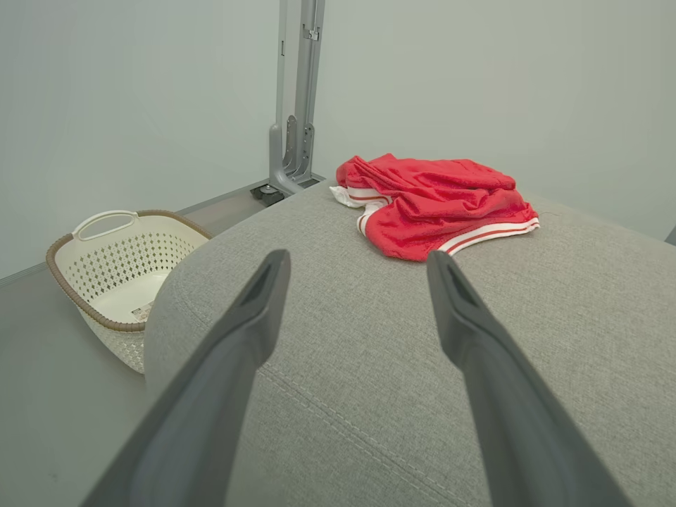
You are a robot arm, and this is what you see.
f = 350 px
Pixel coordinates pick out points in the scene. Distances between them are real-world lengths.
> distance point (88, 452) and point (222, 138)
~0.625 meters
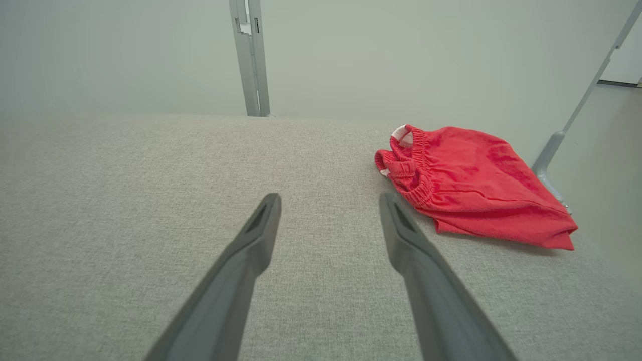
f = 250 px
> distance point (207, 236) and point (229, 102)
~0.574 meters
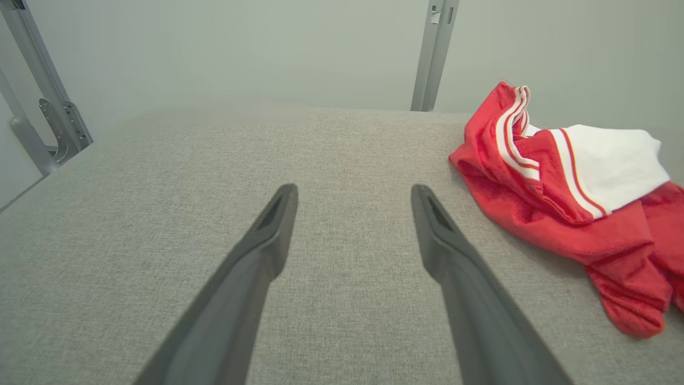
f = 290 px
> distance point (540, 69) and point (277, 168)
~0.752 meters
